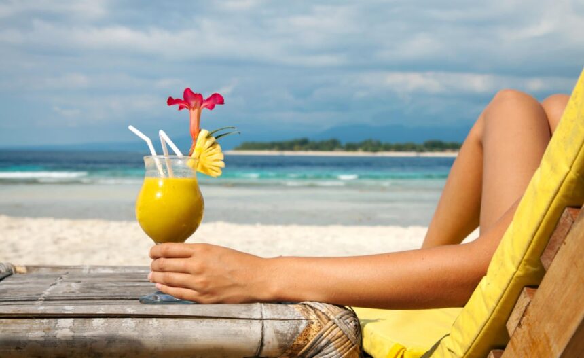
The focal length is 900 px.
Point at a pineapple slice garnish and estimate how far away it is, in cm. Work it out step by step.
Position in the image: (208, 155)
Edge pixels: (202, 129), (212, 176)
Apparent span = √((212 − 202)² + (176 − 129)²) = 48 px
Real span ≈ 6.0 cm
Distance from the camera = focal length × real span ÷ apparent span = 900 × 6.0 ÷ 48 = 112.5 cm
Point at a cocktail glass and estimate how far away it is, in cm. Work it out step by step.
Position in the image: (168, 207)
Edge pixels: (163, 303), (172, 155)
Apparent span = √((172 − 163)² + (303 − 155)²) = 148 px
Real span ≈ 18.9 cm
Distance from the camera = focal length × real span ÷ apparent span = 900 × 18.9 ÷ 148 = 114.9 cm
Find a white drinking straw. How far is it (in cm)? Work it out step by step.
Position in the image: (149, 147)
Edge pixels: (130, 125), (163, 176)
Apparent span = √((163 − 130)² + (176 − 125)²) = 61 px
Real span ≈ 7.8 cm
Distance from the camera = focal length × real span ÷ apparent span = 900 × 7.8 ÷ 61 = 115.1 cm
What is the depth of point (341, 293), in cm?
105.9
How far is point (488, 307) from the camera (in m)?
0.948
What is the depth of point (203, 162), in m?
1.127
